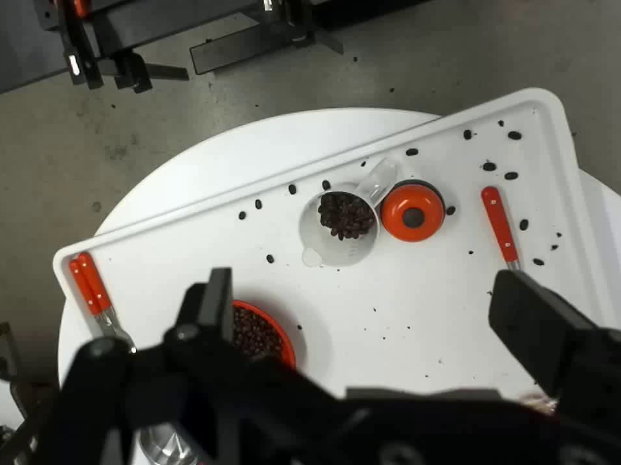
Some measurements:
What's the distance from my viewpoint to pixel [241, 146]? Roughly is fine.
Pixel [241, 146] sits about 23 inches away.
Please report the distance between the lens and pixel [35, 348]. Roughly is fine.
About 66 inches.
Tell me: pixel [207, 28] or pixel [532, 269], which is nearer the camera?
Pixel [532, 269] is closest.
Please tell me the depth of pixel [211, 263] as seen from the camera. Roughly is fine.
That's 25 inches.
